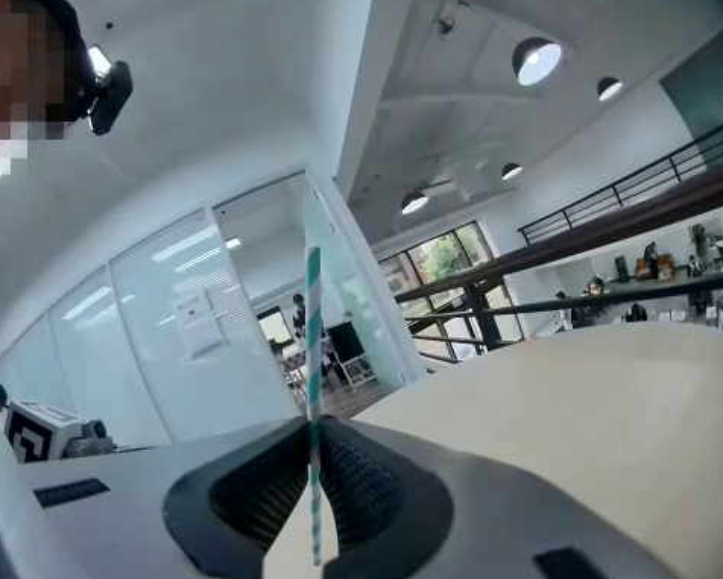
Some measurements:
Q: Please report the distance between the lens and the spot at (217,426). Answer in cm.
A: 135 cm
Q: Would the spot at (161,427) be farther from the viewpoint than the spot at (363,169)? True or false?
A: false
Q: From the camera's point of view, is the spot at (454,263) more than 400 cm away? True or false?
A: true
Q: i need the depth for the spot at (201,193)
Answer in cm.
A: 153 cm
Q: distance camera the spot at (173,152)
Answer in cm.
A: 150 cm
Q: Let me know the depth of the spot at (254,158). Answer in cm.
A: 168 cm
